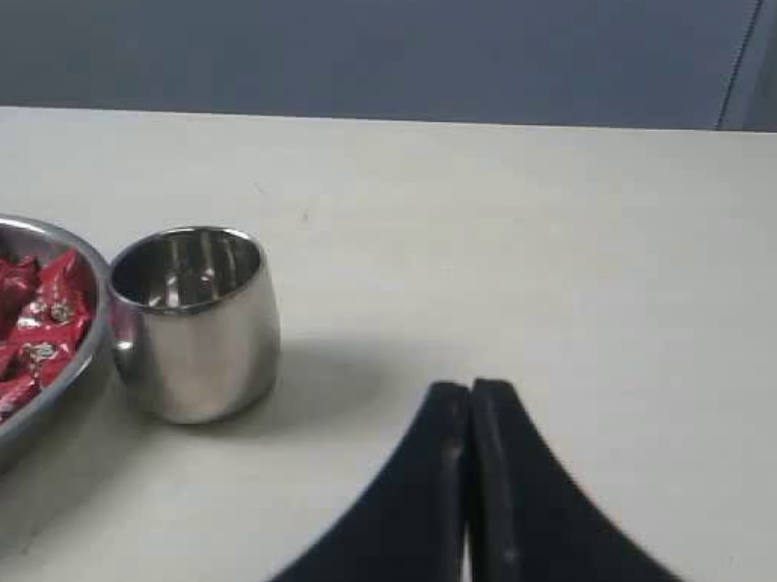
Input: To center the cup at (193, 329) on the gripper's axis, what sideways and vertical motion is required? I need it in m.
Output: 0.117 to the left, 0.077 down
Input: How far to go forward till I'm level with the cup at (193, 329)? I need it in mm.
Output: 184
